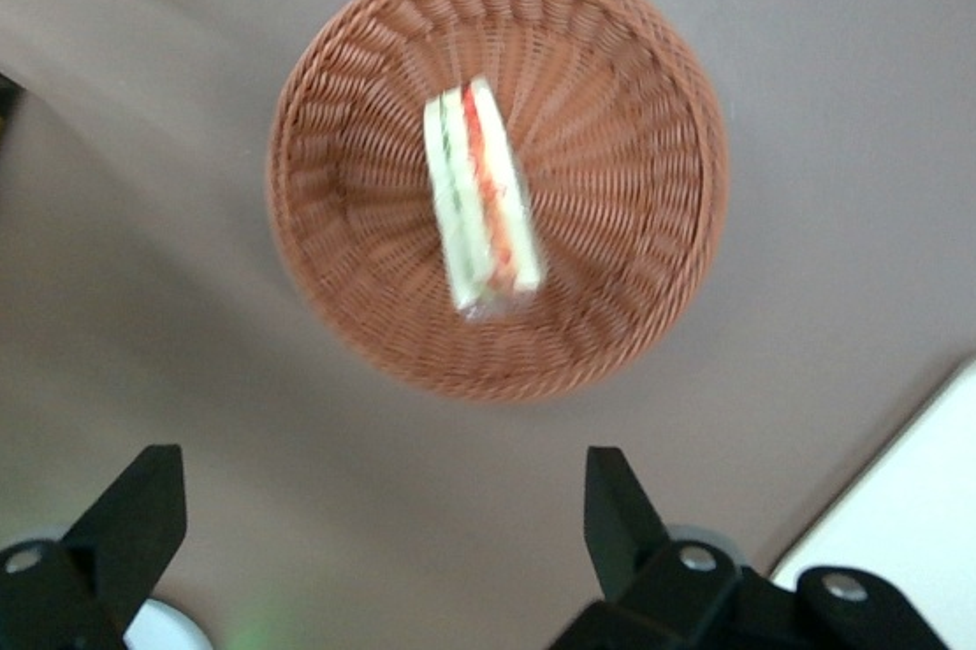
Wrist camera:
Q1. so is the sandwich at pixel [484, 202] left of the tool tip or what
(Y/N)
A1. N

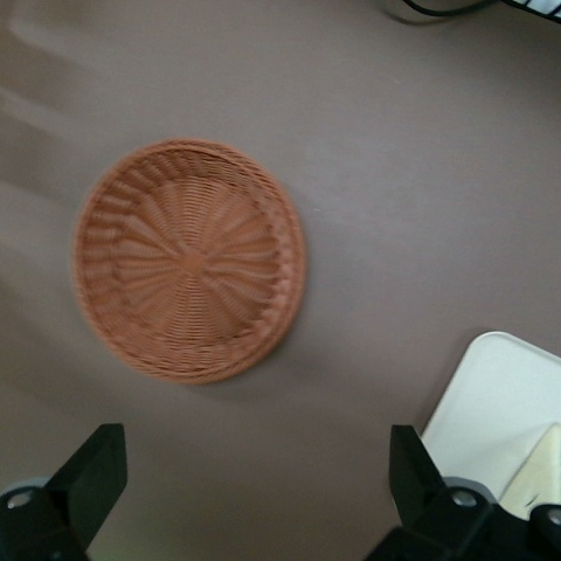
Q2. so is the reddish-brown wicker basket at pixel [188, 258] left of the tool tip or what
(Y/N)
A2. Y

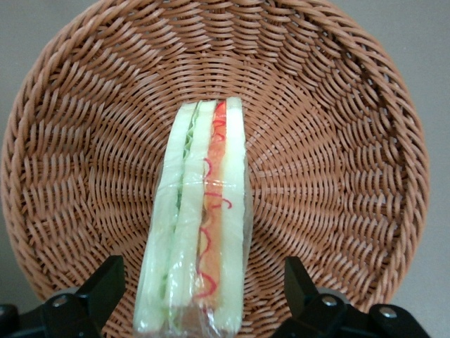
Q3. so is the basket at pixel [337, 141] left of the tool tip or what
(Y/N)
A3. N

